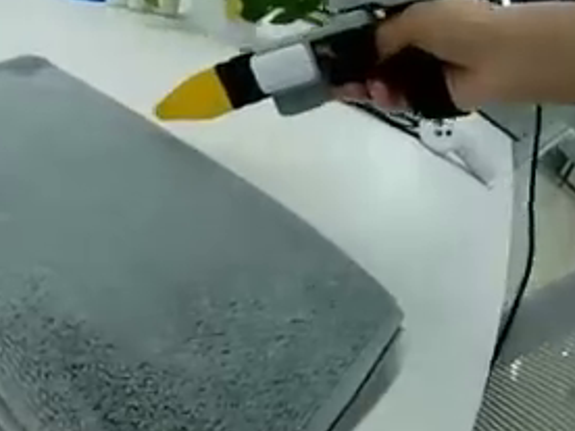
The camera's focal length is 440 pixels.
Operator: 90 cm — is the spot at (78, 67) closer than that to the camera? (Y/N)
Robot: Y
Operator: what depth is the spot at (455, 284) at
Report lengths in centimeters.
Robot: 31.9 cm
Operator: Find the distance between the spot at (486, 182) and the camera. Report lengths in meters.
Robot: 0.642 m
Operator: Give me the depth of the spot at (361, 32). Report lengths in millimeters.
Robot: 219 mm
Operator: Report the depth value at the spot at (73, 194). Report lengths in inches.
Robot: 7.6 in
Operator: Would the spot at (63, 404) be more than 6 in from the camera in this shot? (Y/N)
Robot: N
